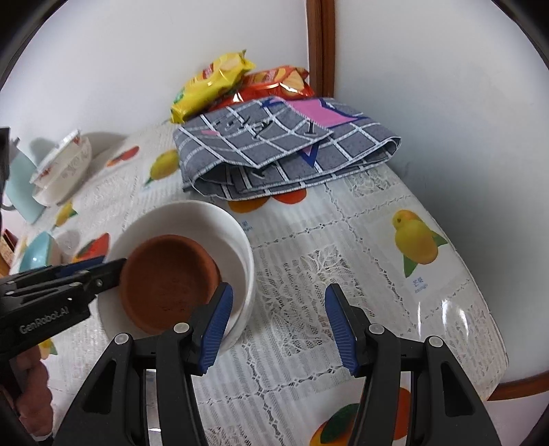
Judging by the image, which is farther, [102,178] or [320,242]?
[102,178]

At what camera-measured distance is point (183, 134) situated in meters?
0.234

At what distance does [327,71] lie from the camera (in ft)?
1.391

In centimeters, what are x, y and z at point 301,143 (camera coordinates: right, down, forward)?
(2.6, -10.4, 22.7)

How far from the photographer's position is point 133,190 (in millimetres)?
258

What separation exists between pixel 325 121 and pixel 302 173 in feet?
0.336

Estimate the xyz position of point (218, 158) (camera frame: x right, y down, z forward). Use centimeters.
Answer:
(-5.4, -6.7, 17.5)

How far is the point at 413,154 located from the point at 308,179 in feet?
0.866

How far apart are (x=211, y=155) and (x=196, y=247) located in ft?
0.302

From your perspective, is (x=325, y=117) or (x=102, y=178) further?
(x=102, y=178)

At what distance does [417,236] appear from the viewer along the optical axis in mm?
176

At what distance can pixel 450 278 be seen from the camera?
150 millimetres

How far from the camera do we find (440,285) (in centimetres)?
14.7

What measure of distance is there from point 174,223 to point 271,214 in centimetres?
9.5

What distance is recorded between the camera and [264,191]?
0.683ft

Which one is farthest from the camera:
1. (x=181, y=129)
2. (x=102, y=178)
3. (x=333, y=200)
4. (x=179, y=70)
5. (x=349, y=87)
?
(x=349, y=87)

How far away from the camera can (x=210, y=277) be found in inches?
5.21

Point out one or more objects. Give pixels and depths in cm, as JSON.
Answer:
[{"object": "brown bowl", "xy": [168, 278], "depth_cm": 13.6}, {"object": "white bowl", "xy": [240, 237], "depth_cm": 13.2}]
